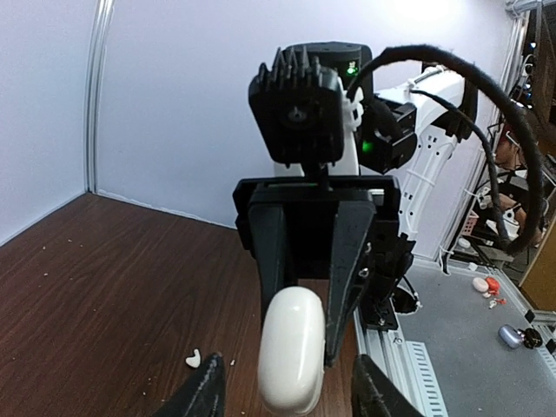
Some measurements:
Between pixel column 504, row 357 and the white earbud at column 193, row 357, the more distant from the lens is pixel column 504, row 357.
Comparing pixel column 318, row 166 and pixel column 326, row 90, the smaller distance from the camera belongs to pixel column 326, row 90.
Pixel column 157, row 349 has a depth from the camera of 34 centimetres.
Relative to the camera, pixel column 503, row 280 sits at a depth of 71 centimetres.
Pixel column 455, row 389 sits 35 centimetres from the camera.
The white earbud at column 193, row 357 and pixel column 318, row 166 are 30 centimetres apart.
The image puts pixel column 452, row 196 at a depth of 67 centimetres.
